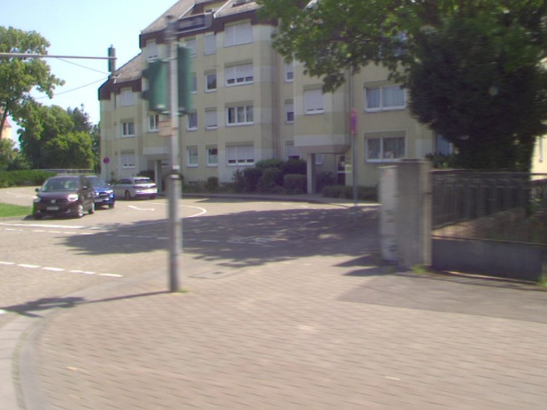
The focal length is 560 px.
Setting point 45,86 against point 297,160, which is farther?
point 45,86

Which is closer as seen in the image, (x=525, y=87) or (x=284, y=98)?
(x=525, y=87)

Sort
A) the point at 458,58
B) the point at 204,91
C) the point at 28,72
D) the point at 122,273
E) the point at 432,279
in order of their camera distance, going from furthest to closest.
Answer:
the point at 28,72 > the point at 204,91 > the point at 458,58 > the point at 122,273 > the point at 432,279

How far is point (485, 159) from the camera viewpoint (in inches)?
568

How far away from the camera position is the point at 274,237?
13659 millimetres

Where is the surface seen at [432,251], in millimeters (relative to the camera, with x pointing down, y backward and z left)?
(633, -8025, -2290)

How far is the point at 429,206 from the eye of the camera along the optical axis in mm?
8059

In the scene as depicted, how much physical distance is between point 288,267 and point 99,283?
286 cm

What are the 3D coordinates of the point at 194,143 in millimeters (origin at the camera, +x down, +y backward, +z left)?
(-4607, -43266, 6121)

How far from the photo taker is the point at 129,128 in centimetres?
5046

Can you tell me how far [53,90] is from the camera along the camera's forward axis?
7264 centimetres

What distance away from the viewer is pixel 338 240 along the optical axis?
1232 cm

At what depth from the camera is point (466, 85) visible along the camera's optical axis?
44.8ft

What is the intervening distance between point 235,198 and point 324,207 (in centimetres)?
1009

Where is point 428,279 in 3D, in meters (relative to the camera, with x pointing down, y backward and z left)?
(0.96, -7.51, -2.08)

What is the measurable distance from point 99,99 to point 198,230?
43.0 metres

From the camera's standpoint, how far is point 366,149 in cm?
3108

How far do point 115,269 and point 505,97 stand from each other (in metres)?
10.4

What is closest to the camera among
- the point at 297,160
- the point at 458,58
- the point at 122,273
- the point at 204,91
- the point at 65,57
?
the point at 122,273

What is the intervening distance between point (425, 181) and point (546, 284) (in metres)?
2.05

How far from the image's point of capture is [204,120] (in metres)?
42.3

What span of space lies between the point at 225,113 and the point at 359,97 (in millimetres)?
11966

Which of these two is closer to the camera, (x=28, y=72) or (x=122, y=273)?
(x=122, y=273)
